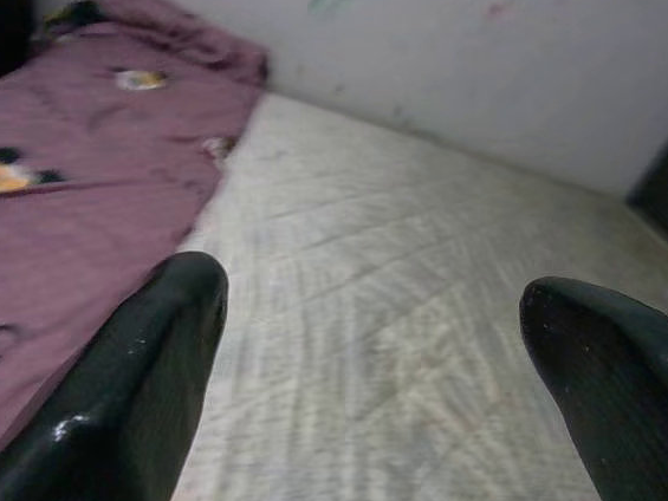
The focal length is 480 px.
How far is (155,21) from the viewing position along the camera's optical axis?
1108 millimetres

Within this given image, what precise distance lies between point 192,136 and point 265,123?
0.806ft

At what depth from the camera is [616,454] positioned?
2.75 inches

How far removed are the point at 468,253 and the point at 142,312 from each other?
872 millimetres

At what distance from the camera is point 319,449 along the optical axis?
1.569 feet

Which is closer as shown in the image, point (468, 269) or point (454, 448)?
point (454, 448)

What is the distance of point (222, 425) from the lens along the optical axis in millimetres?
468

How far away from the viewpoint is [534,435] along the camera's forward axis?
0.58 m

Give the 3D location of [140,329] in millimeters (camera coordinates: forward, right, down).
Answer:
(69, -28, 11)

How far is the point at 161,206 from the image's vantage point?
0.69m

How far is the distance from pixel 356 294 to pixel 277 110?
643mm

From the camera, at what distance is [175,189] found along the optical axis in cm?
73.7

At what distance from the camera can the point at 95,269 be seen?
0.55 metres

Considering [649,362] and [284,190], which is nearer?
[649,362]

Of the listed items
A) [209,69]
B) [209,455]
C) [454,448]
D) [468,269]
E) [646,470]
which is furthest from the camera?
[209,69]

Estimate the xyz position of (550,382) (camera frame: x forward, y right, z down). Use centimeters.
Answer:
(9.1, 4.2, 2.5)

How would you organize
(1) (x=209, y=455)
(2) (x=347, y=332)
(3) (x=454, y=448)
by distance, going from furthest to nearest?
(2) (x=347, y=332), (3) (x=454, y=448), (1) (x=209, y=455)

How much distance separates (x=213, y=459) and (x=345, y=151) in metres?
0.80

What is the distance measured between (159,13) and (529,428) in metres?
1.12

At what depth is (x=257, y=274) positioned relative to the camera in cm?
66.5

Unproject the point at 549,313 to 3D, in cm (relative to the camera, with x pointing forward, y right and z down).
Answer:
(9.0, 4.1, 1.2)

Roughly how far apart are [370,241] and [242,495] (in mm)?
488

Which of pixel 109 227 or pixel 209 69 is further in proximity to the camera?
pixel 209 69
